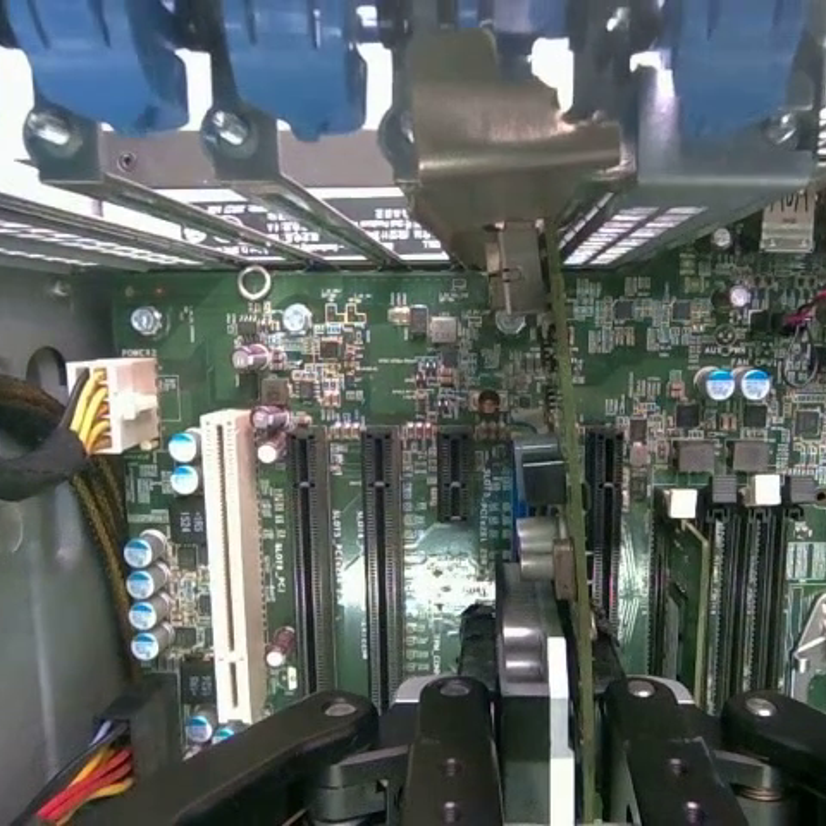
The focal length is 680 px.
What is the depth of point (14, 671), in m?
0.16
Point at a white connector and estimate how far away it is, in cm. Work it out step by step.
Location: (129, 377)
Edges: (111, 360), (119, 453)
Apparent size = √((119 - 111)² + (453 - 360)²) = 93 px
Actual size ≈ 2.3 cm
Depth = focal length × actual size / apparent size = 680 × 2.3 / 93 = 16.8 cm
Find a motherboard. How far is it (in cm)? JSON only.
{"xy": [814, 494], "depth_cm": 17.7}
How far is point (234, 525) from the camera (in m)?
0.18
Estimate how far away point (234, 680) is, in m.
0.19
